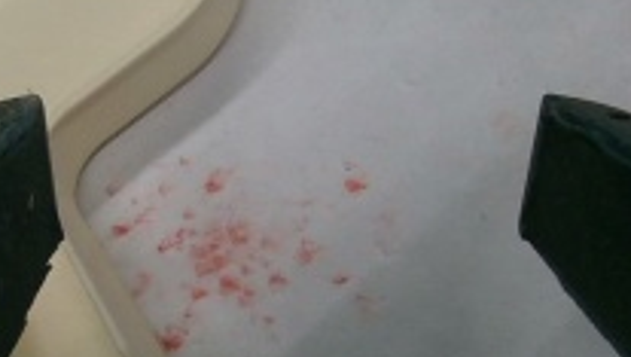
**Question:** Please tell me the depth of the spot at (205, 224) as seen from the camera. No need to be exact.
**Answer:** 0.15 metres, roughly.

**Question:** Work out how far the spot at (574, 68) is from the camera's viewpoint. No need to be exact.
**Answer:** Maybe 0.14 metres.

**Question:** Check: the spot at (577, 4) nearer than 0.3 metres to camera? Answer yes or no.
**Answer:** Yes.

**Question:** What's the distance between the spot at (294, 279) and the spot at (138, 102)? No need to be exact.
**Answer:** They're about 0.06 metres apart.

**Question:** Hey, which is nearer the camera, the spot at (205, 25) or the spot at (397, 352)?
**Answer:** The spot at (397, 352) is the nearer one.

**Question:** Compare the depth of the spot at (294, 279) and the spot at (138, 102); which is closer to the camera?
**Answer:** The spot at (294, 279) is nearer.

